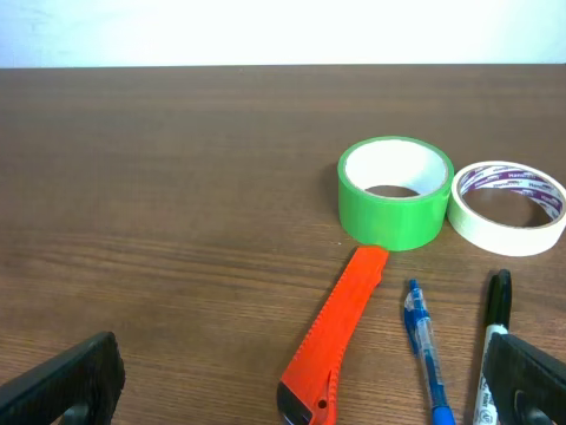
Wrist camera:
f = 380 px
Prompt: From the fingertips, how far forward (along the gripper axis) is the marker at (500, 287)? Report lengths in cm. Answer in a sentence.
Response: The approach-axis offset between the TCP and the marker at (500, 287) is 14.6 cm.

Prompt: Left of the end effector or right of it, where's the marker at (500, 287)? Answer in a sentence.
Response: The side of the gripper that the marker at (500, 287) is on is the right.

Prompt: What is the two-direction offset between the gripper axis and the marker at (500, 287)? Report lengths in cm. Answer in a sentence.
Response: It's 13.2 cm to the right and 8.5 cm down in the gripper's frame.

